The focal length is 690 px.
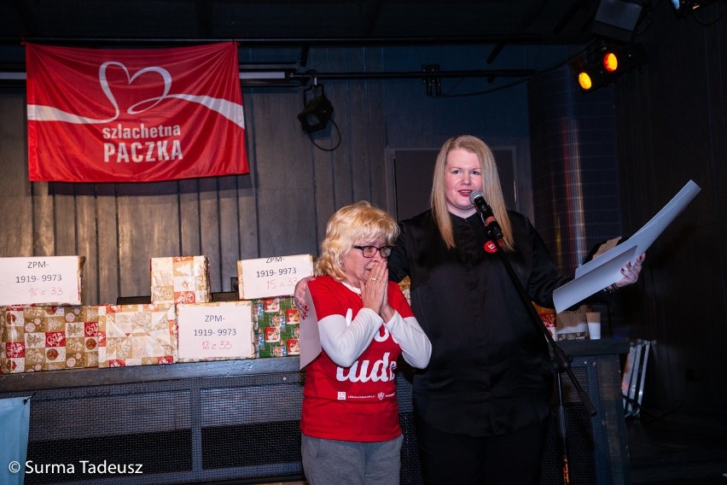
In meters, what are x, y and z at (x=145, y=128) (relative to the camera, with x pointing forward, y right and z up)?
(5.64, -1.78, 0.93)

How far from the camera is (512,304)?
197 centimetres

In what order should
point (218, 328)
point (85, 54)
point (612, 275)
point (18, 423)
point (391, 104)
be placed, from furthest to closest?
point (391, 104), point (85, 54), point (218, 328), point (18, 423), point (612, 275)

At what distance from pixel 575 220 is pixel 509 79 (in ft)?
5.37

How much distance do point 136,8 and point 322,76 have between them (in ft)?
5.52

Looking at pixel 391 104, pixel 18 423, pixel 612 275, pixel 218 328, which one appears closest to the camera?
pixel 612 275

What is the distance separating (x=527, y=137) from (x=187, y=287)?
15.4 feet

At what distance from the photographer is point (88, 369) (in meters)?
2.82

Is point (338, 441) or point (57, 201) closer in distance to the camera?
point (338, 441)

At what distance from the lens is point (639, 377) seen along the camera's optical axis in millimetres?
5773

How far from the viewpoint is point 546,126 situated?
641cm

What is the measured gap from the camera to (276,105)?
6.59 metres

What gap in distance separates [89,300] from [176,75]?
85.2 inches

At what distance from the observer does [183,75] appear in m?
5.67

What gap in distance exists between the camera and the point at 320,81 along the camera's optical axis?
21.7 feet

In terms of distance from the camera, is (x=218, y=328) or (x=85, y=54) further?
(x=85, y=54)

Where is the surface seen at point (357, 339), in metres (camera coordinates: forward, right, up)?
(1.85, -0.02, -0.26)

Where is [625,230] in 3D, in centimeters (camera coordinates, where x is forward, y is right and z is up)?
(622, 235, 10)

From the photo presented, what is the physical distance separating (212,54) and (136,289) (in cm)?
220

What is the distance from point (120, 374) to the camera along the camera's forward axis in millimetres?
2809

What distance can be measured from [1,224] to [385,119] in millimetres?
3600

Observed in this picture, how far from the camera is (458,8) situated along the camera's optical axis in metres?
6.03
